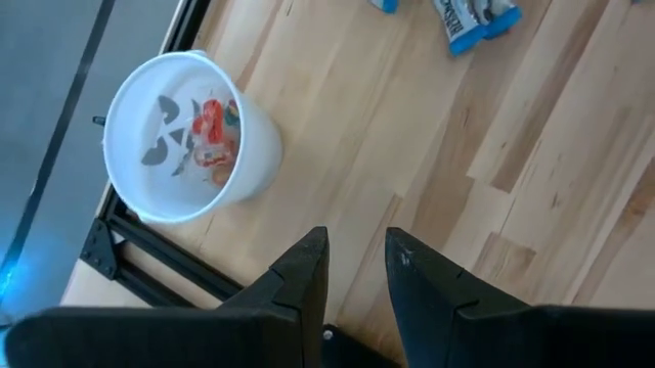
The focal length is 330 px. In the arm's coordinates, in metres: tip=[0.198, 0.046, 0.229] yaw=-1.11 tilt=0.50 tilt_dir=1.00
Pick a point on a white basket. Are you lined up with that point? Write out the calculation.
White basket: pixel (185, 138)
Going straight down, the gripper lands at: (405, 221)
Gap right in the picture: about -0.242 m
Gap up in the picture: about 0.095 m
Picture right, in the arm's axes = (cos(yaw), sin(yaw)) = (cos(-1.11), sin(-1.11)) = (0.445, -0.896)
Picture up, in the arm's axes = (-sin(yaw), cos(yaw)) = (0.896, 0.445)
Move = gap right * picture right + gap up * picture up = -0.242 * (0.445, -0.896) + 0.095 * (0.896, 0.445) = (-0.023, 0.259) m
Target = tip + move = (0.198, 0.046) + (-0.023, 0.259) = (0.175, 0.305) m
Distance to move = sqrt((-0.023)^2 + 0.259^2) = 0.260 m
Lined up (within 0.02 m)? 0.260 >= 0.02, so no
